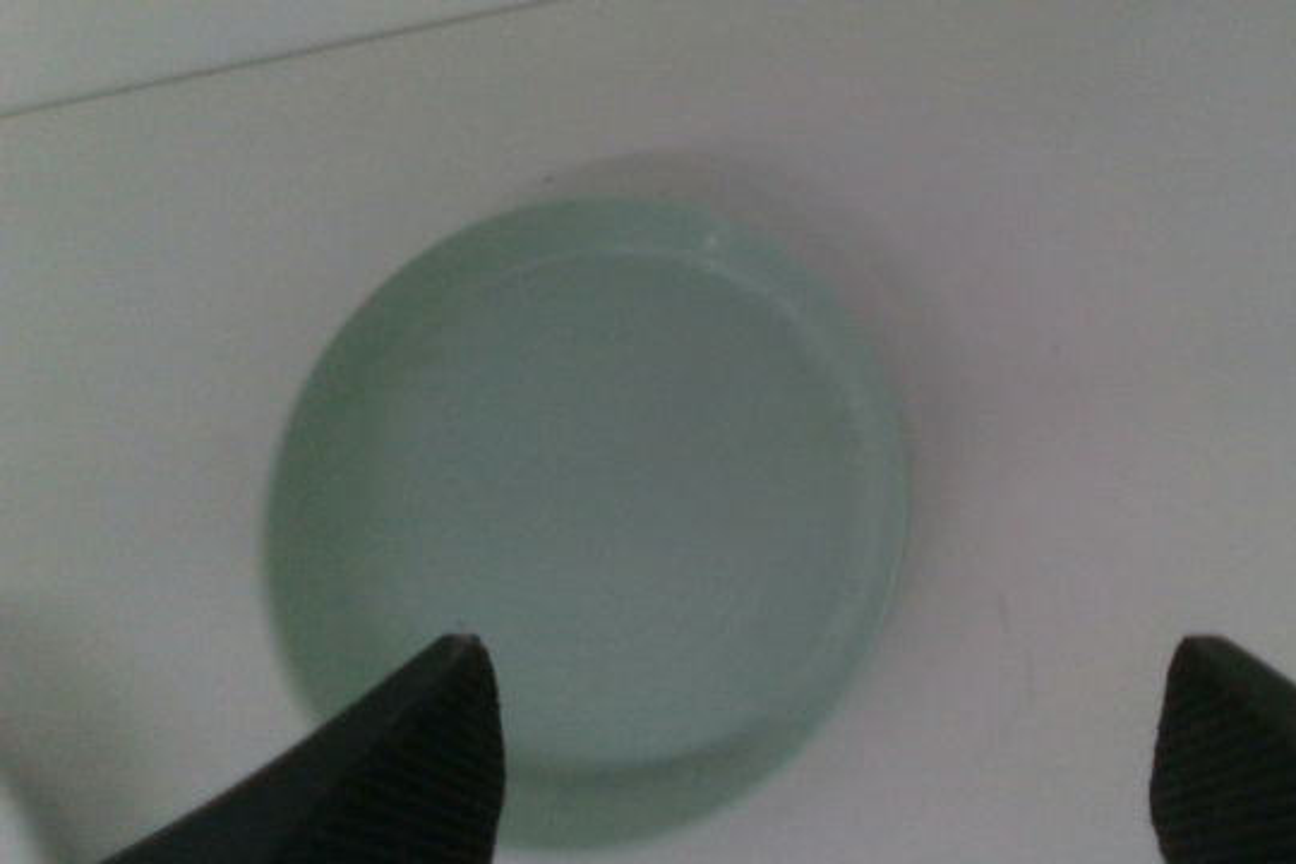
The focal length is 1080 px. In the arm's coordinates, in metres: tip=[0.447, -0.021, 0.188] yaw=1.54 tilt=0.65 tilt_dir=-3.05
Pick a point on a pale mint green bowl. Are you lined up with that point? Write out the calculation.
Pale mint green bowl: pixel (589, 519)
Where the gripper would land if it went straight down: (852, 756)
Offset right in the picture ≈ -0.075 m
Offset up in the picture ≈ 0.067 m
Picture right, in the arm's axes = (cos(yaw), sin(yaw)) = (cos(1.54), sin(1.54)) = (0.031, 1.000)
Picture up, in the arm's axes = (-sin(yaw), cos(yaw)) = (-1.000, 0.031)
Move = offset right × picture right + offset up × picture up = -0.075 × (0.031, 1.000) + 0.067 × (-1.000, 0.031) = (-0.069, -0.073) m
Target = tip + move = (0.447, -0.021) + (-0.069, -0.073) = (0.378, -0.094) m
Length of the move = √((-0.069)² + (-0.073)²) = 0.100 m
Lined up (within 0.02 m)? 0.100 ≥ 0.02, so no
